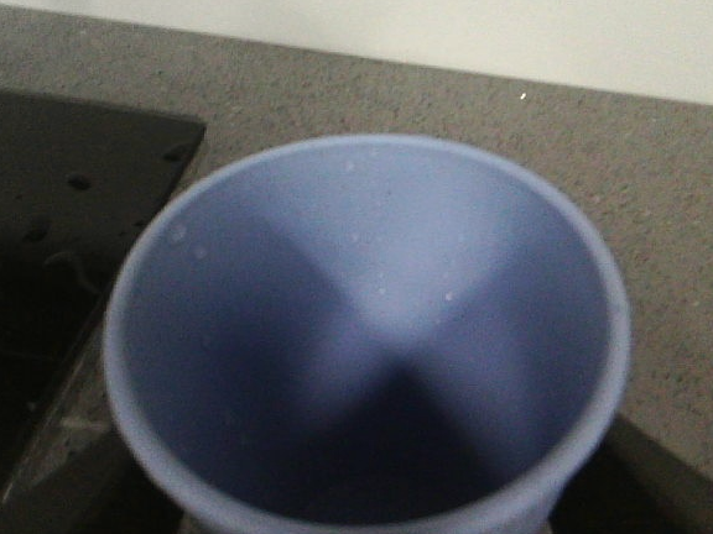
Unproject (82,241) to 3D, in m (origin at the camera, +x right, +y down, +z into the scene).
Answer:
(-0.114, -0.011, 0.257)

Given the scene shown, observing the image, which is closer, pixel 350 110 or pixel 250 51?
pixel 350 110

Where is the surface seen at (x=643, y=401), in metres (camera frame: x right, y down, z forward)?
(0.106, 0.050, 0.224)

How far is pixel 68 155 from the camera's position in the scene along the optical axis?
11.70 inches

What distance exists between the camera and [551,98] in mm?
377

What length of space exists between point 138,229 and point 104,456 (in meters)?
0.191

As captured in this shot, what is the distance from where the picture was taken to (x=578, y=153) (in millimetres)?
338

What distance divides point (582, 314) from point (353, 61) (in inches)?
13.10

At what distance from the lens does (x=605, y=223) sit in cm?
29.7

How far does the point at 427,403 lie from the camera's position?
14.7 cm

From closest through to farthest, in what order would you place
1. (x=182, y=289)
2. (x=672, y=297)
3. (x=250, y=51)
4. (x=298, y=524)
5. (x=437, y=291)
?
1. (x=298, y=524)
2. (x=182, y=289)
3. (x=437, y=291)
4. (x=672, y=297)
5. (x=250, y=51)

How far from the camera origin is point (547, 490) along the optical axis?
63 millimetres

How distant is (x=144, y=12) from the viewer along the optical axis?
1.332 ft

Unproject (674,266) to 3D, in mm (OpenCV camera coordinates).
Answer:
(147, 0, 278)

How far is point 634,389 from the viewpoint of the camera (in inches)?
8.97

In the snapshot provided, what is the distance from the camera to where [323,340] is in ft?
0.457

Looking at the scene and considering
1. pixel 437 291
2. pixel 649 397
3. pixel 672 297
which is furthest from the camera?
pixel 672 297

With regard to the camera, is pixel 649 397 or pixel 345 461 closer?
pixel 345 461

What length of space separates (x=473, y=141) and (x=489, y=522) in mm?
300

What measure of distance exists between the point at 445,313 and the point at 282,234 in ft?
0.132

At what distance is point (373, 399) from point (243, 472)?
0.131 feet

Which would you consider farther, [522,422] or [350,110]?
[350,110]

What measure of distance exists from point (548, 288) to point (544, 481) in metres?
0.049
